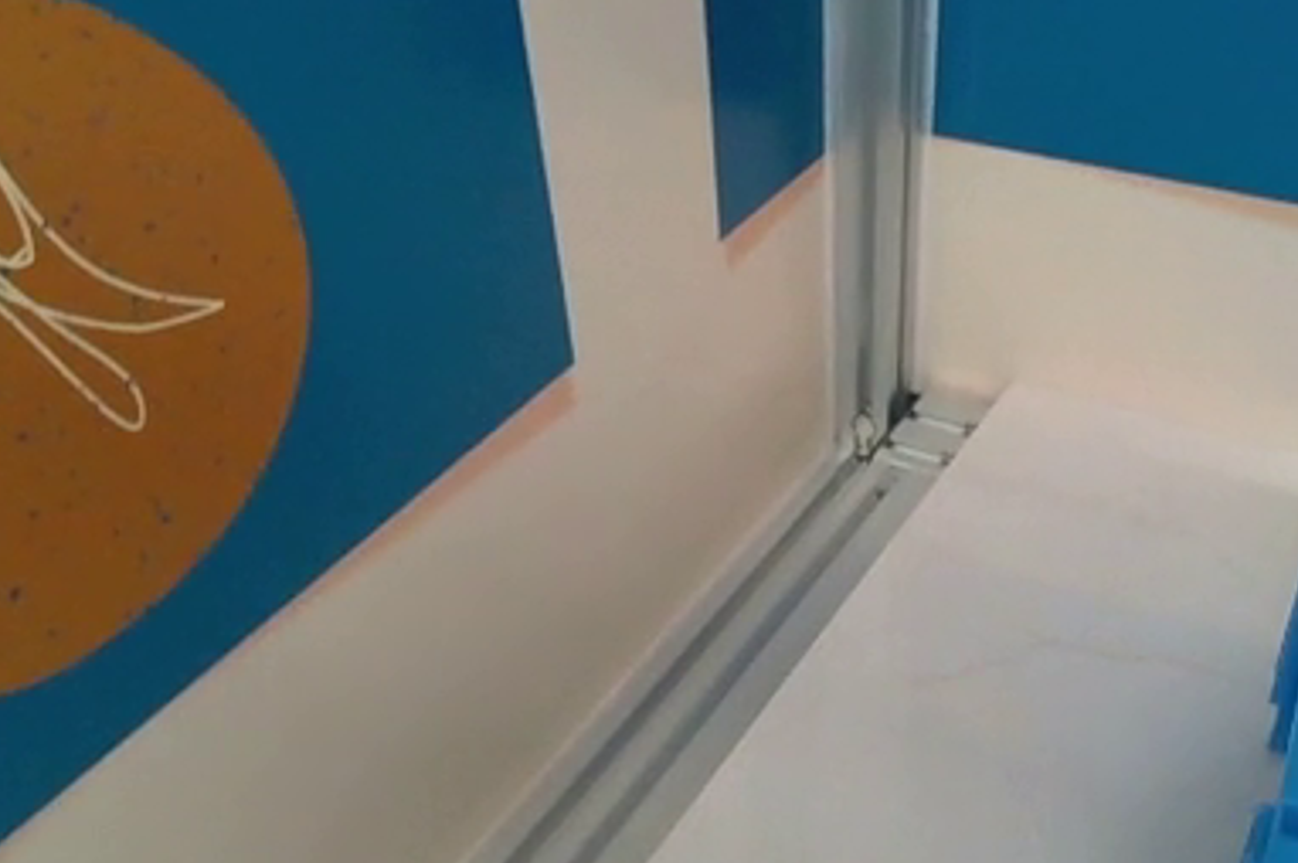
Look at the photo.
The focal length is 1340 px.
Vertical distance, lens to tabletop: 39 centimetres.
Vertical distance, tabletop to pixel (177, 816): 9 centimetres.
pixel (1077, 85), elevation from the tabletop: 17 centimetres.
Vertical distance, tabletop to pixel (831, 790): 0 centimetres.
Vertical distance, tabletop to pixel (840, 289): 6 centimetres.
